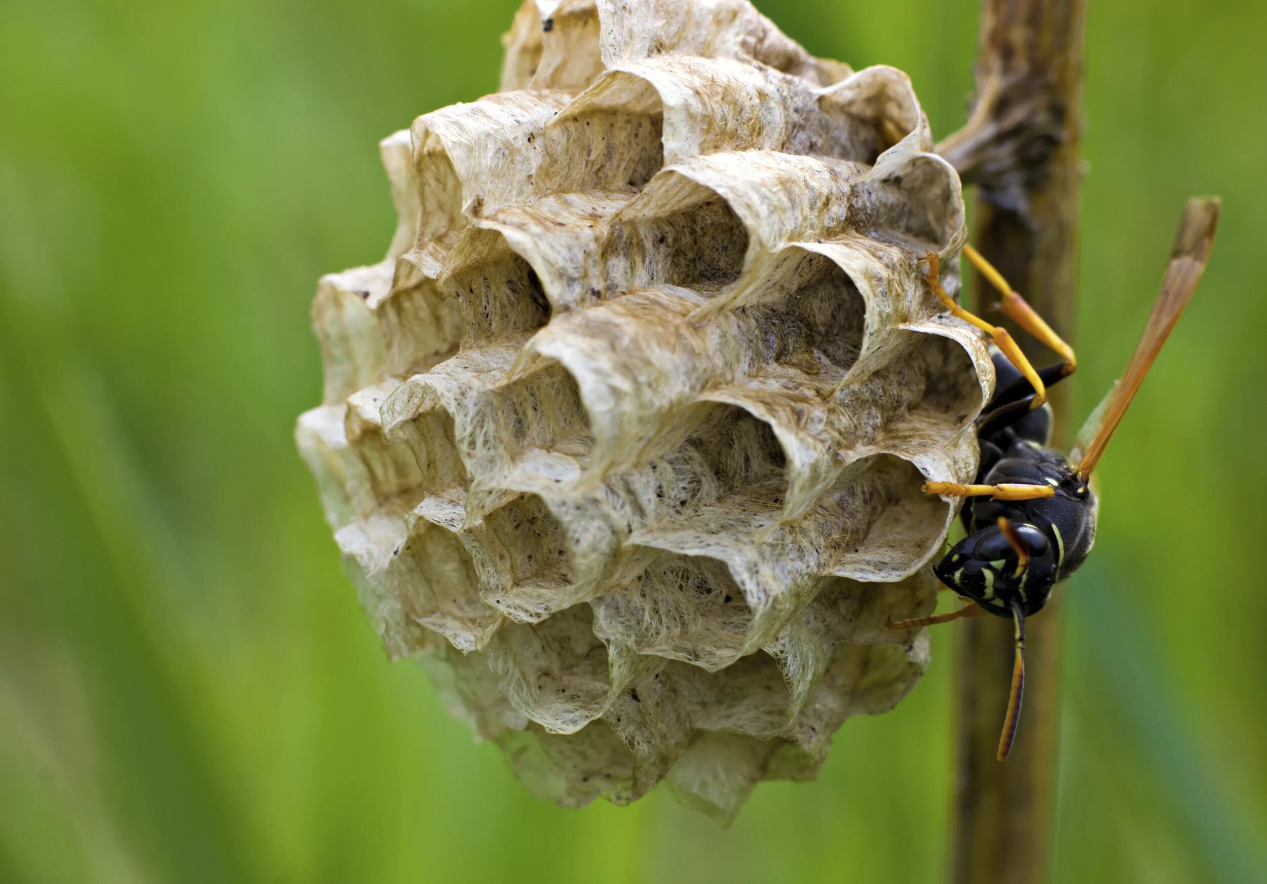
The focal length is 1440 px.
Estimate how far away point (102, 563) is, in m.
0.05
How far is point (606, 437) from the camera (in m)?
0.04
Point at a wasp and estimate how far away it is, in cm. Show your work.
Pixel: (1034, 476)
Edges: (1000, 757), (1197, 198)
Size in the image = sqrt((1197 - 1000)^2 + (757 - 198)^2) = 593 px
Physical size ≈ 1.9 cm
Distance from the camera = focal length * physical size / size in the image = 1440 * 1.9 / 593 = 4.6 cm
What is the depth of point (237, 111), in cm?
6.1
